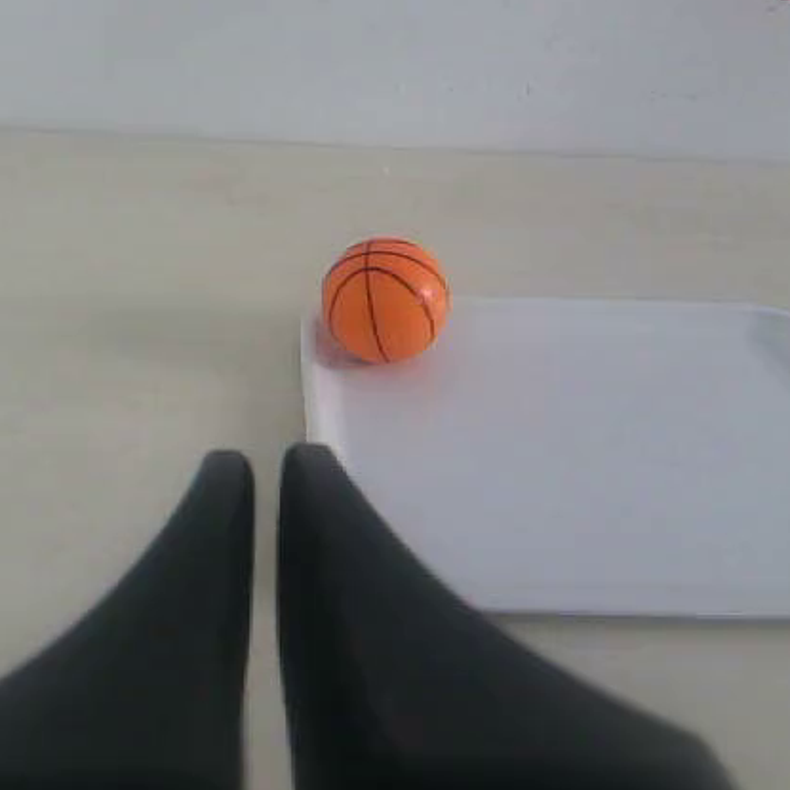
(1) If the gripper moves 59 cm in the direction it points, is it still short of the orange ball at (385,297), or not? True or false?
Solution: False
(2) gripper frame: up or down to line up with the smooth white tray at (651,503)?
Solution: down
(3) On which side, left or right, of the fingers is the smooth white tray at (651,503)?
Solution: right
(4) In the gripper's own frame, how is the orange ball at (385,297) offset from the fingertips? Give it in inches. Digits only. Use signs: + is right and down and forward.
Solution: [+2.0, +2.8, +11.6]
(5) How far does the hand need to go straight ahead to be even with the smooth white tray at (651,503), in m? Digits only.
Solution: 0.229
